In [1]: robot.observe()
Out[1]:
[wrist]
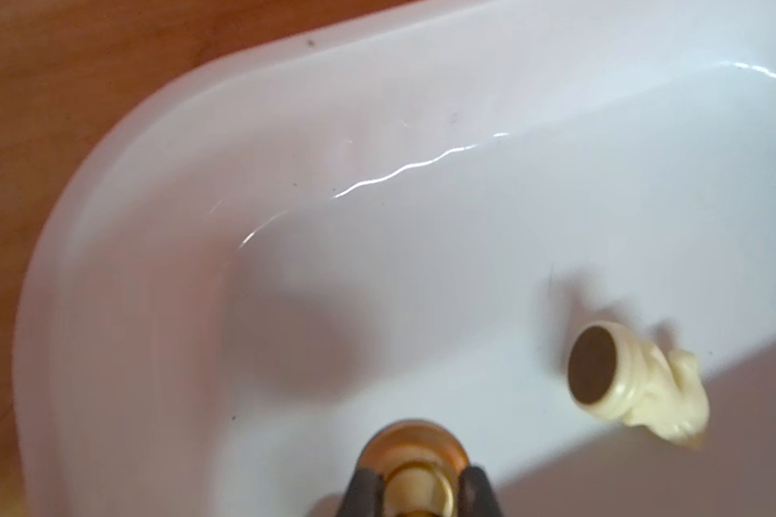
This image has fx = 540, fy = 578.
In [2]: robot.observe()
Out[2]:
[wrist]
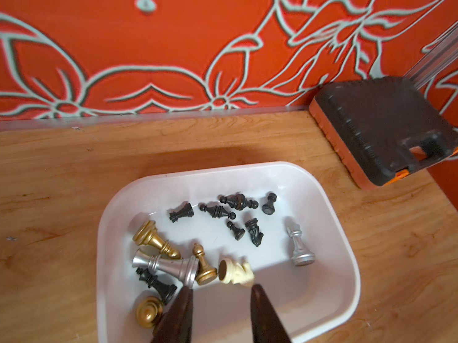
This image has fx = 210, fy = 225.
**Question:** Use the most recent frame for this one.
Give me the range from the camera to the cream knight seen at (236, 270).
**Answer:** 23.1 cm

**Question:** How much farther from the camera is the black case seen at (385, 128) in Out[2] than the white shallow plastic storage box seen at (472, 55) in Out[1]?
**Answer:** 23.0 cm

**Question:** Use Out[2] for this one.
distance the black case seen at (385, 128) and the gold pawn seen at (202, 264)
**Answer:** 37.5 cm

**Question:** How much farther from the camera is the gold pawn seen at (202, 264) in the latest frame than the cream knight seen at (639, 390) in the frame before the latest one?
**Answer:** 8.0 cm

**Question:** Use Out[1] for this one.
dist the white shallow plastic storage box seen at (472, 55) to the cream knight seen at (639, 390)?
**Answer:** 9.3 cm

